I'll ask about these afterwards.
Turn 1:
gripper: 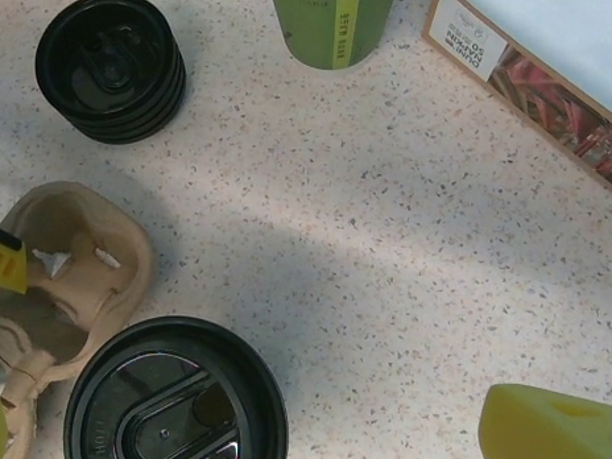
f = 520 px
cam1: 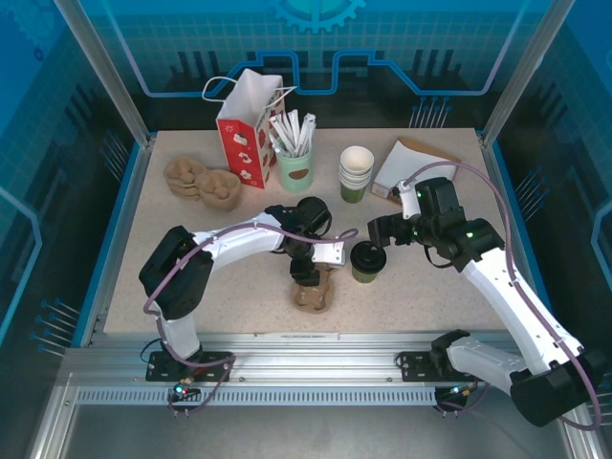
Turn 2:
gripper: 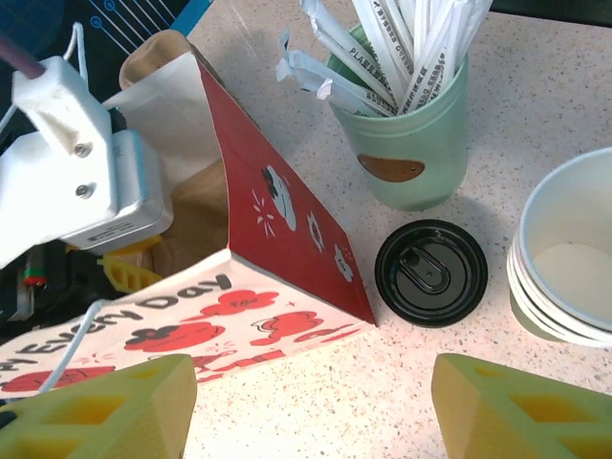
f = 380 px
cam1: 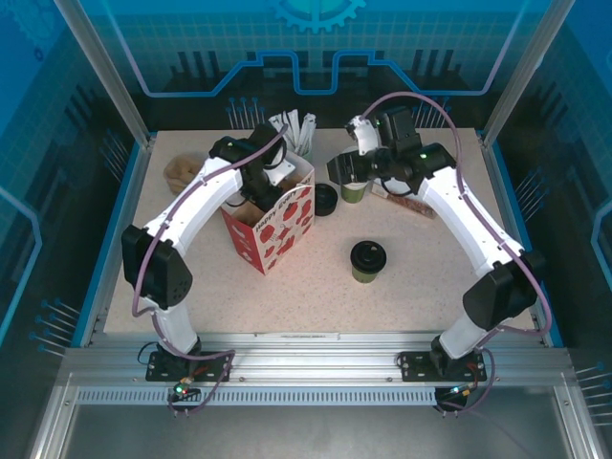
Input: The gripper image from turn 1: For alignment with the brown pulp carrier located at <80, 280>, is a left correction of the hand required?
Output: yes
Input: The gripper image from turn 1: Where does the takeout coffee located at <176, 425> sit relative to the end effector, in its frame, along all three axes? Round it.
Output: 0.02 meters to the left, then 0.08 meters down, then 0.07 meters forward
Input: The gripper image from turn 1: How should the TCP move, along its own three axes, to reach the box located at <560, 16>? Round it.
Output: 0.20 meters to the right, then 0.05 meters up, then 0.27 meters forward
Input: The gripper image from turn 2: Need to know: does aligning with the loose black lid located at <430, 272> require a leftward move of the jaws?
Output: no
